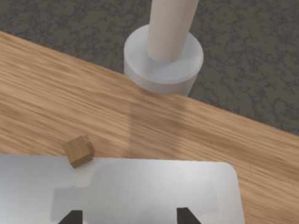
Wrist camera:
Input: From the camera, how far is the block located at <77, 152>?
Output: 191 mm.
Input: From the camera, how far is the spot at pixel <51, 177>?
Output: 197 mm.
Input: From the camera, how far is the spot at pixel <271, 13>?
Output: 1607 mm.
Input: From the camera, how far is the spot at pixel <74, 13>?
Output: 1428 mm.
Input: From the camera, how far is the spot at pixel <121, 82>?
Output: 256 mm.
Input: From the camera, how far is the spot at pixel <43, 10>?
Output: 1419 mm.
